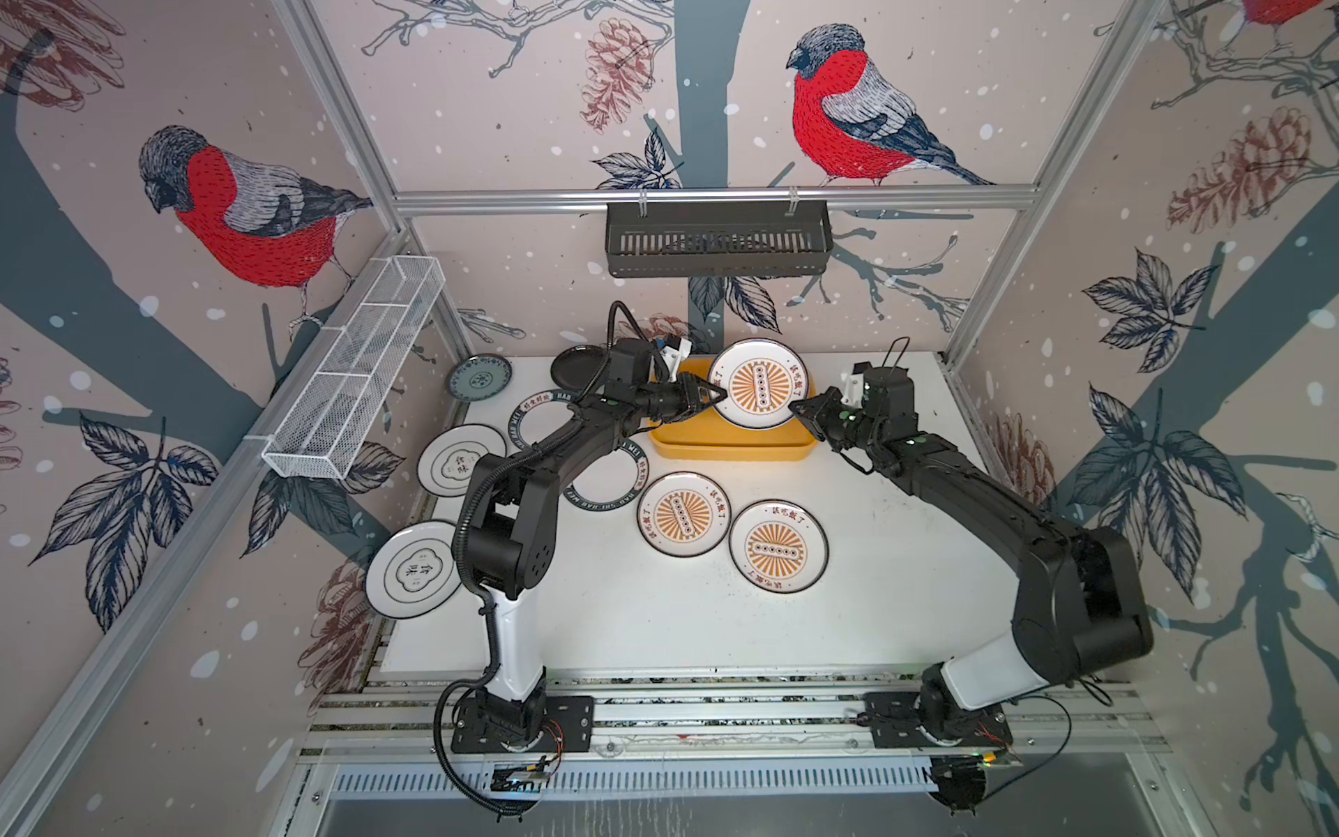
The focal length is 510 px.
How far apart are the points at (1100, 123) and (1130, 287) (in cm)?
29.5
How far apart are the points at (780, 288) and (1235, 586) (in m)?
0.840
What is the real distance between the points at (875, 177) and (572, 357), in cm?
75.2
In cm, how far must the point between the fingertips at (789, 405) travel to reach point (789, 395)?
1.9
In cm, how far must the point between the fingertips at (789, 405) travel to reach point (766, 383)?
6.0
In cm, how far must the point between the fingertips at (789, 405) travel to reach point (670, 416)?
21.0
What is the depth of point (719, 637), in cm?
83.1
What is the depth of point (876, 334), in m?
1.228
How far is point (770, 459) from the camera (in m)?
1.022
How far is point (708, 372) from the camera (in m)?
0.910
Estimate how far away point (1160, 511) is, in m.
0.710
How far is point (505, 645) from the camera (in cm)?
58.6
